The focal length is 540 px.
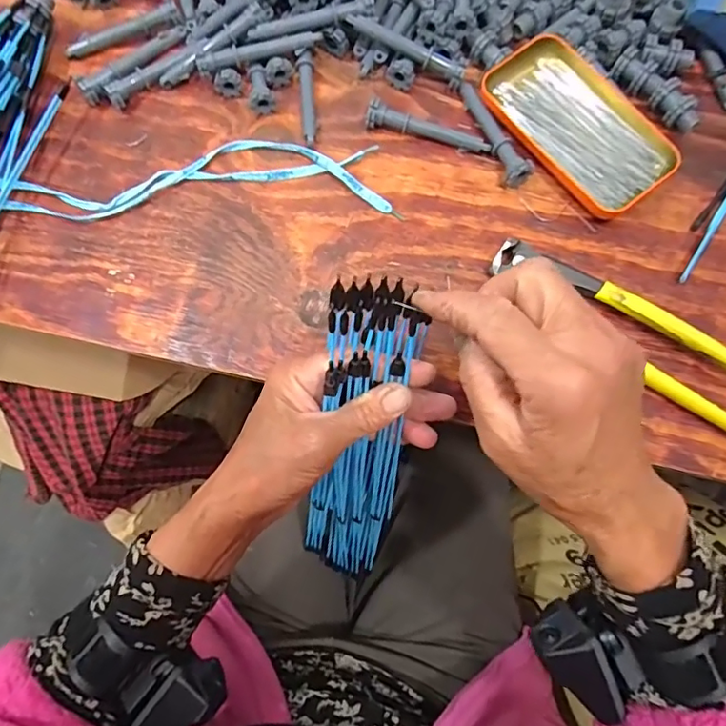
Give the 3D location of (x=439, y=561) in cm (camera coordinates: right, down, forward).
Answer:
(7.8, 20.1, 54.9)

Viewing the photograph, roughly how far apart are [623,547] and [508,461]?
0.214ft

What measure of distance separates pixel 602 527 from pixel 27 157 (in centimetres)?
45.5

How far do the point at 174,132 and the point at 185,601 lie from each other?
13.42 inches

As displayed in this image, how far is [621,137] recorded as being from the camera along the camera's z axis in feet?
1.356

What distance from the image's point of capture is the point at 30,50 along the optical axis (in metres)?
0.413

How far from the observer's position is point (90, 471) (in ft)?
2.326

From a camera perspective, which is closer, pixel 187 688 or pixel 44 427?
pixel 187 688

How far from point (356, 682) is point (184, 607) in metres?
0.181

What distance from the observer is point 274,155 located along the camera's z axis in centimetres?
41.9

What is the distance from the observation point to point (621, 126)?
414 millimetres

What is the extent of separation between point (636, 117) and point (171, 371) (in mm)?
535

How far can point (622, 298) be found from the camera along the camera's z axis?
1.199 feet

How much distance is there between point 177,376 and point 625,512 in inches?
26.11

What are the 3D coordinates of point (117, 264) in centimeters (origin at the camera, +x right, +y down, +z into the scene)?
(-18.1, -7.3, 39.9)

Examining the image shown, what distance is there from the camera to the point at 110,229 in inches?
15.94

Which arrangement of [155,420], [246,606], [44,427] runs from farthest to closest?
1. [155,420]
2. [44,427]
3. [246,606]

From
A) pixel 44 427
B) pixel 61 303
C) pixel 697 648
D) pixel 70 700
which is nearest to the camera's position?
pixel 697 648

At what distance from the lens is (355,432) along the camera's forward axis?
30.6 centimetres

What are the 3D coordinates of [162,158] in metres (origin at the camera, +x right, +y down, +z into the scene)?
(-0.156, -0.159, 0.421)

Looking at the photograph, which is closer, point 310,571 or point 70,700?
point 70,700

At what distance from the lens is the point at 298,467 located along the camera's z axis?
297mm

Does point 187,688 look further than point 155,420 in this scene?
No
